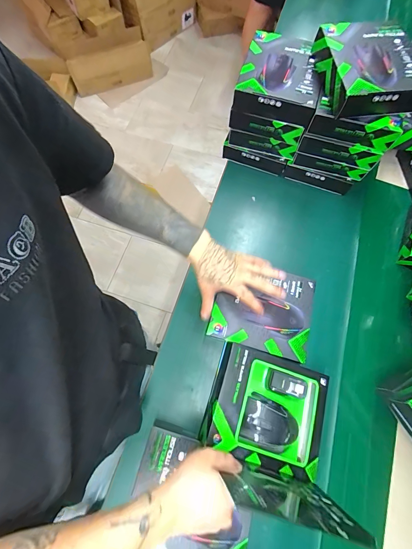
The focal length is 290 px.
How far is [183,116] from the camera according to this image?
5.514 feet

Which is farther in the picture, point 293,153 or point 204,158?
point 204,158

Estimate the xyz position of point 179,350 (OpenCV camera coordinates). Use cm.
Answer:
(-6.1, 16.8, 71.5)

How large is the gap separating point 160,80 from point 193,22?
0.484 meters

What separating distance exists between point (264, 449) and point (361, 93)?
1.934 ft

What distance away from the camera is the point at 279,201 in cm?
69.2

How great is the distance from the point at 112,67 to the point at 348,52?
5.454ft

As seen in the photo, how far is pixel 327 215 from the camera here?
0.666 metres

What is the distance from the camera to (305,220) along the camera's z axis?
67.2 centimetres

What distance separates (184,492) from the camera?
373mm

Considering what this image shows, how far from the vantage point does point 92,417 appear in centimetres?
38.5

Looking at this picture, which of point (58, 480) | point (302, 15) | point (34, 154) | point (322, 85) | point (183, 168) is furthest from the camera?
point (183, 168)

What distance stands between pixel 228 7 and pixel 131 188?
1821mm

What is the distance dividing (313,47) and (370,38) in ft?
0.323

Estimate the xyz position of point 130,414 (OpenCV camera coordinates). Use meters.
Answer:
(-0.114, 0.204, 0.478)

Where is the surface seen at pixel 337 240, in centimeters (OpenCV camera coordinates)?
(29.3, -8.1, 64.9)

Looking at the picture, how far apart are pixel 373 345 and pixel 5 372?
0.747 metres

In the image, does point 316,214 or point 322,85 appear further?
point 316,214

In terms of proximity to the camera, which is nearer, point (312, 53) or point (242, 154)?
point (312, 53)

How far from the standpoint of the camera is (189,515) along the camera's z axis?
0.365 m

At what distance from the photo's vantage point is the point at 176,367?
70.6cm

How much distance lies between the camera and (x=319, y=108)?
0.506 meters

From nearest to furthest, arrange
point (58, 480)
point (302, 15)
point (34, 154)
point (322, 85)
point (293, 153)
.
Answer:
point (34, 154)
point (58, 480)
point (322, 85)
point (293, 153)
point (302, 15)
